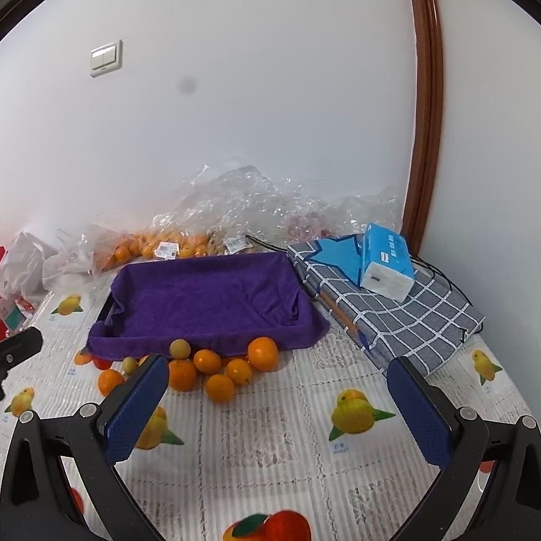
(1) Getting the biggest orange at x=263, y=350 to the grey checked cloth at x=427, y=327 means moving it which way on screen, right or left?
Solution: right
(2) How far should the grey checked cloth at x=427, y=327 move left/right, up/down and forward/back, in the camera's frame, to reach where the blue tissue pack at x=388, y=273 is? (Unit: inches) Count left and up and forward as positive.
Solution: [+2.4, +3.5, +1.3]
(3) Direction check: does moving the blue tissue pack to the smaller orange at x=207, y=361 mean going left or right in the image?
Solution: left
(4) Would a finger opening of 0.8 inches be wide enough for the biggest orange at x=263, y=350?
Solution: nope
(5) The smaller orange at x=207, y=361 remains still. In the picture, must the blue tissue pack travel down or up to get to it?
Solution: down
